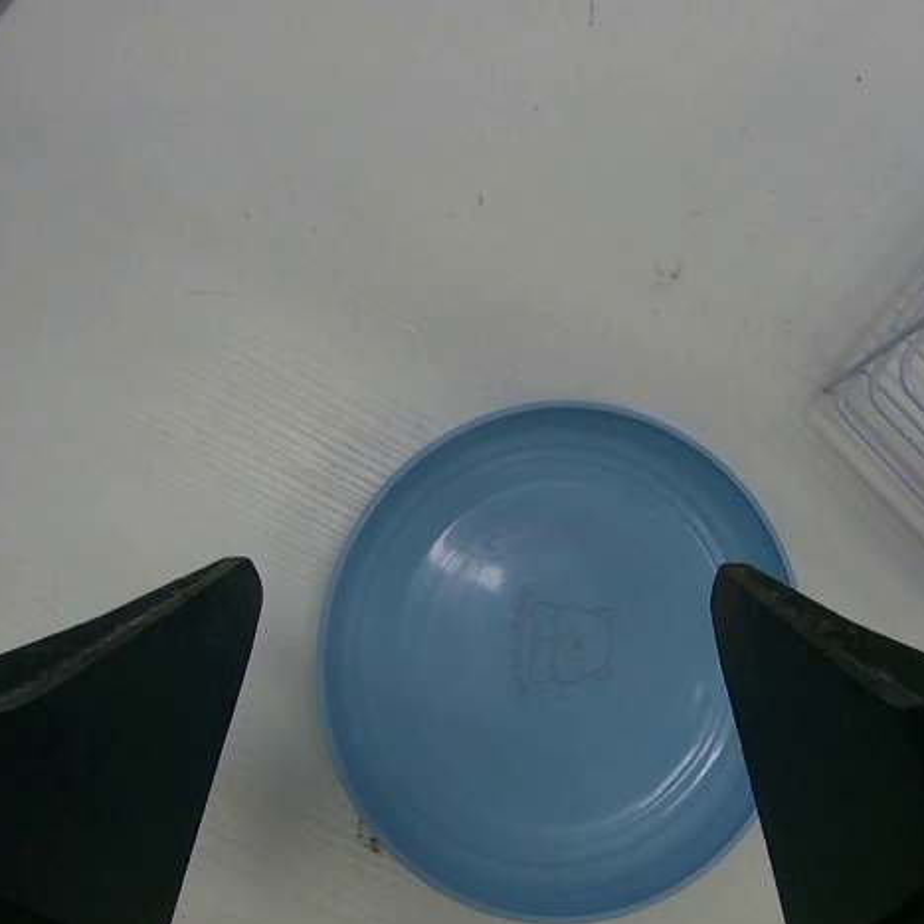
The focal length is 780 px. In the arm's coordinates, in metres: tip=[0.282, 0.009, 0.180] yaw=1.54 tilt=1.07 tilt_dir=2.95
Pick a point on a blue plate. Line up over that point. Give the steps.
Blue plate: at (525, 703)
Where the gripper would land: (390, 593)
Offset right in the image ≈ 0.055 m
Offset up in the image ≈ -0.042 m
Image right, in the arm's axes = (cos(yaw), sin(yaw)) = (cos(1.54), sin(1.54)) = (0.031, 1.000)
Image up, in the arm's axes = (-sin(yaw), cos(yaw)) = (-1.000, 0.031)
Move = offset right · image right + offset up · image up = 0.055 · (0.031, 1.000) + (-0.042) · (-1.000, 0.031) = (0.044, 0.054) m
Target = tip + move = (0.282, 0.009) + (0.044, 0.054) = (0.326, 0.063) m
Length of the move = √(0.044² + 0.054²) = 0.070 m
Lined up before moving (within 0.02 m)? 0.070 ≥ 0.02, so no
